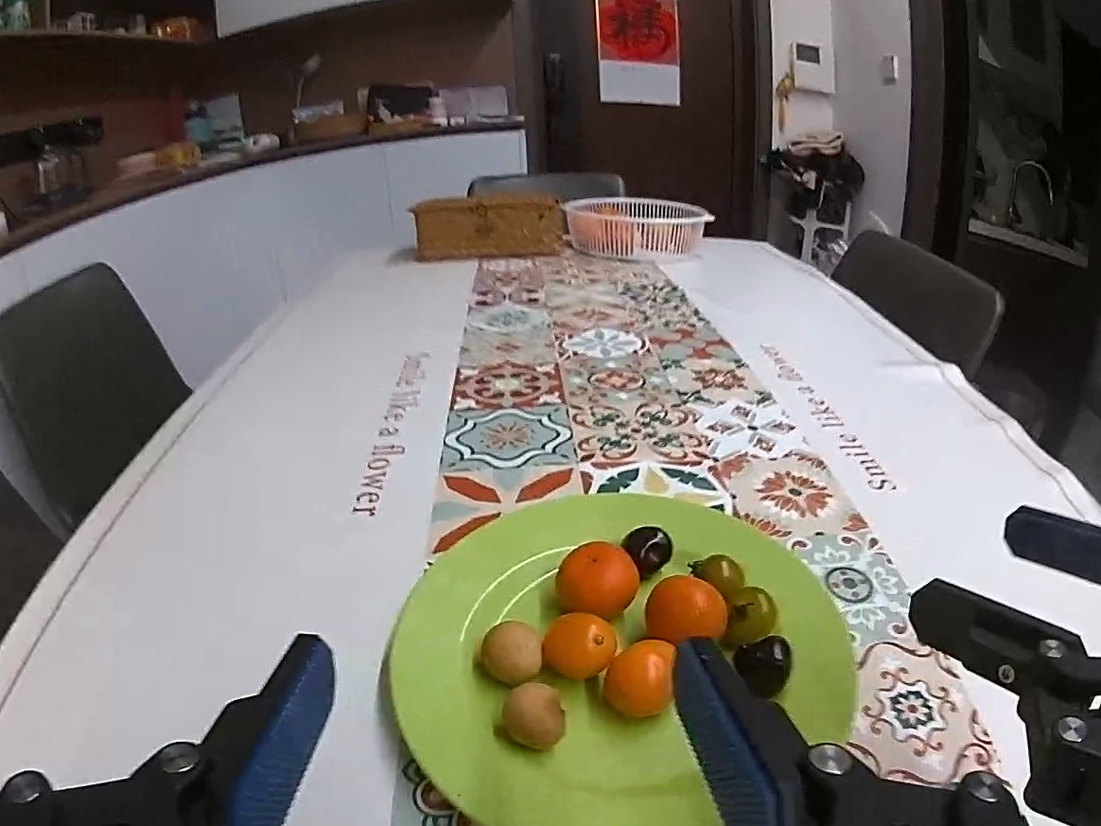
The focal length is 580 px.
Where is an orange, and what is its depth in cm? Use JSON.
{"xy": [596, 577], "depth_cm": 27.5}
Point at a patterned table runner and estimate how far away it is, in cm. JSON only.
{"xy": [596, 380], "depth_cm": 53.2}
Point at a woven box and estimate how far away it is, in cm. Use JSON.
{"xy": [460, 227], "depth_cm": 93.2}
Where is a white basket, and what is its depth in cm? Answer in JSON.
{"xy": [612, 227], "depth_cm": 87.8}
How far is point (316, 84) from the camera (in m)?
1.711
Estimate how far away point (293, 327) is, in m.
0.729
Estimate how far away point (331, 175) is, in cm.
170.1
